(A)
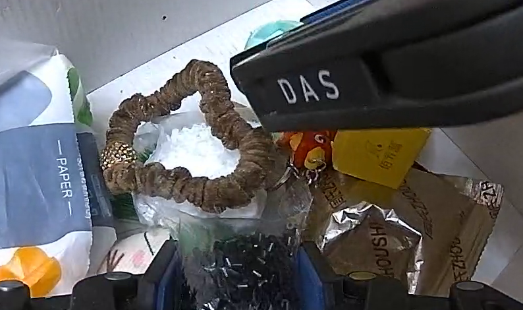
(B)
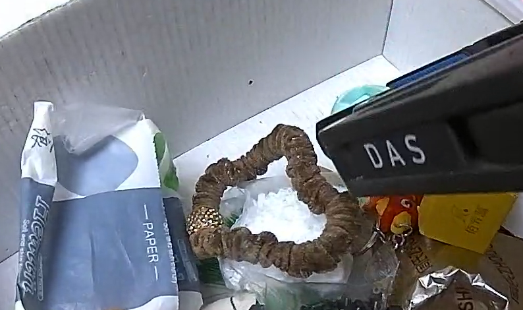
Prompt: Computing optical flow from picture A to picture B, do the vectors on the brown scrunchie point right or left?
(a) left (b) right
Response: b

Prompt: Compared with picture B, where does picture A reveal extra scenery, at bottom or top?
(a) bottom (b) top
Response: a

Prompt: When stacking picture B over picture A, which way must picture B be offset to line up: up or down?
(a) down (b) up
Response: b

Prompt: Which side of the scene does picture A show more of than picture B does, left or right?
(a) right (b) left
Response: a

